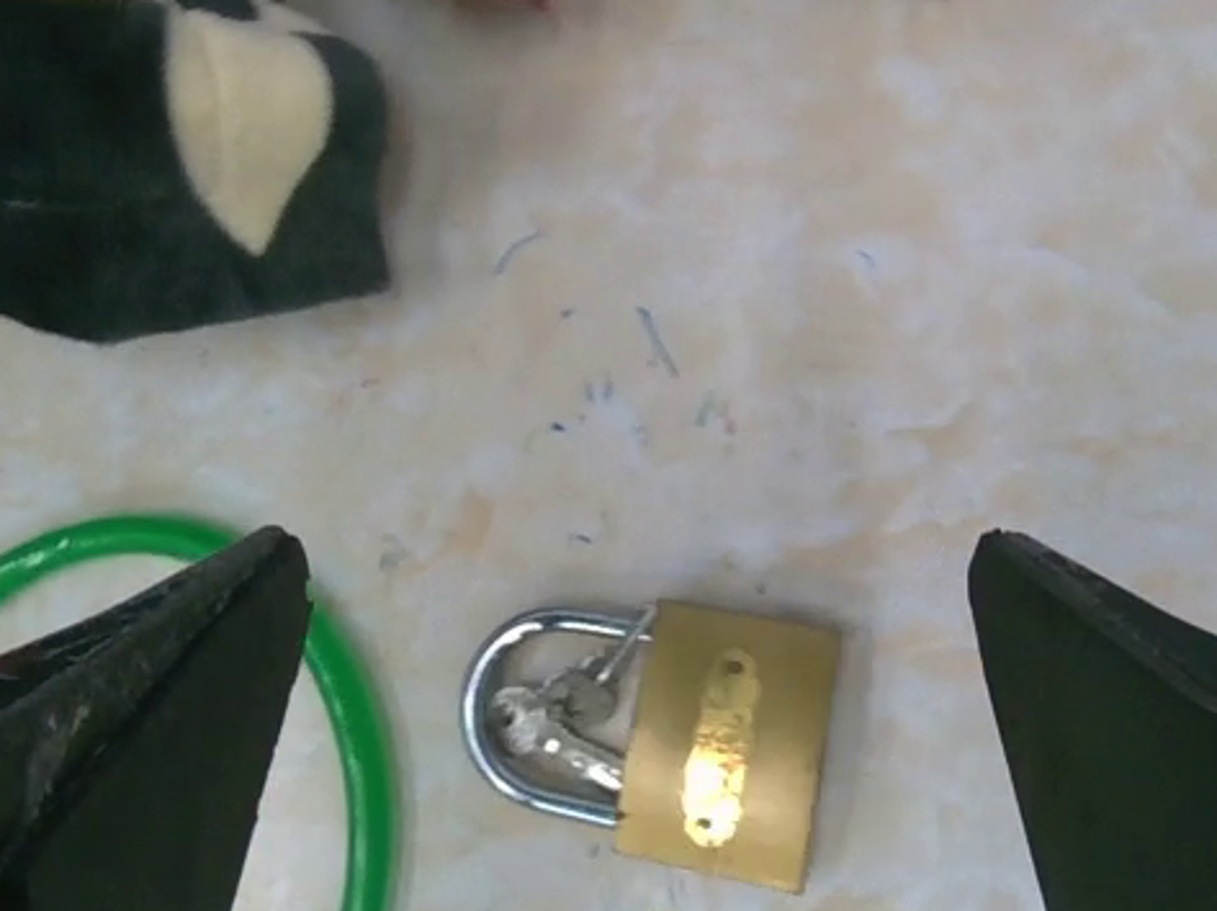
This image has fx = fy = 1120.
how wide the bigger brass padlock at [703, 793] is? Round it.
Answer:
6 cm
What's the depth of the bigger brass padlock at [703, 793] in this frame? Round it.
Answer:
28 cm
